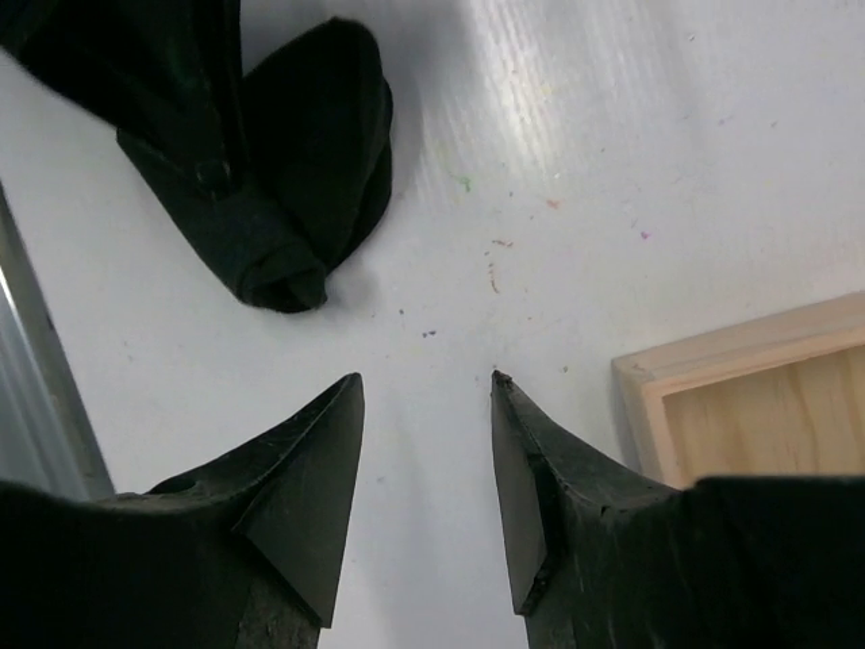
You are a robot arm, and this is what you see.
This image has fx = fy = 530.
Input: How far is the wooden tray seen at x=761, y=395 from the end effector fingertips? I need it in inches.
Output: 6.4 in
